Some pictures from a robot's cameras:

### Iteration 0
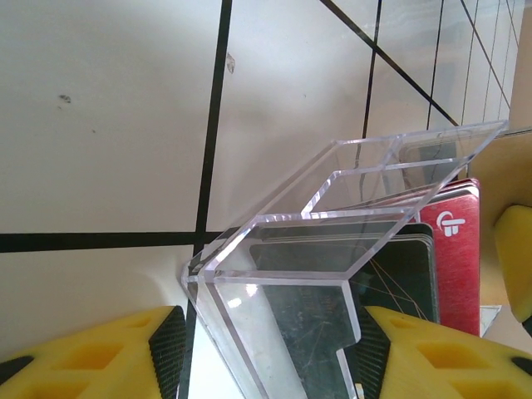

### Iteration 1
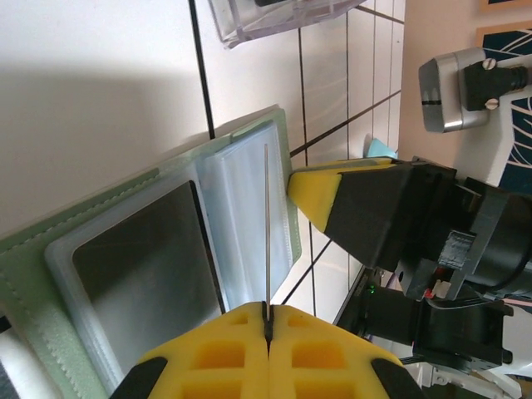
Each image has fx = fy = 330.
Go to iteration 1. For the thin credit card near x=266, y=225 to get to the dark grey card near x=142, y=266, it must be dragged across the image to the left.
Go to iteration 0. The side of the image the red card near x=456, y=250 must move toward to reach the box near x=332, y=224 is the left.
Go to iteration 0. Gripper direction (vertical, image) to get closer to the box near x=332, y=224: up.
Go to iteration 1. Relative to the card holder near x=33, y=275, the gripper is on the right.
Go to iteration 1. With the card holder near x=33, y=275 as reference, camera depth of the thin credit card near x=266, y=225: farther.
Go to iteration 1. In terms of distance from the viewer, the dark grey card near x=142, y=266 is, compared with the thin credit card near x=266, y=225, closer.
